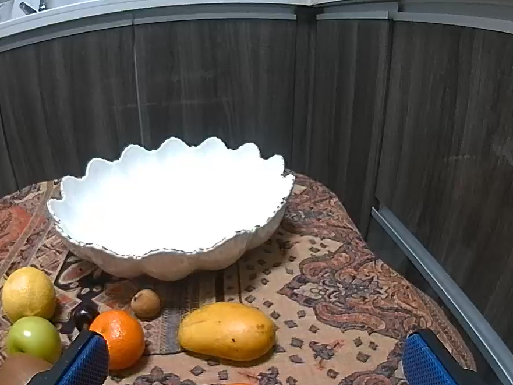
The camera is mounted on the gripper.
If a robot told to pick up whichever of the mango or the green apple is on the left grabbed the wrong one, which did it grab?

the mango

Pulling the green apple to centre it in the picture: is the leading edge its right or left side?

right

